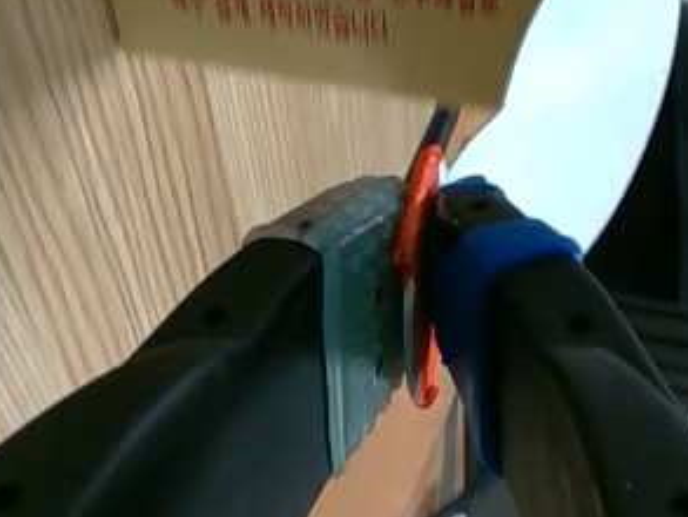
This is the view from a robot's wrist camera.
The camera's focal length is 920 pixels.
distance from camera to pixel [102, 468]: 0.072 metres
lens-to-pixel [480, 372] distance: 0.100 metres
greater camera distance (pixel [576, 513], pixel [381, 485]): pixel [381, 485]
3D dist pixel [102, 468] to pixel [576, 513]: 0.036 metres
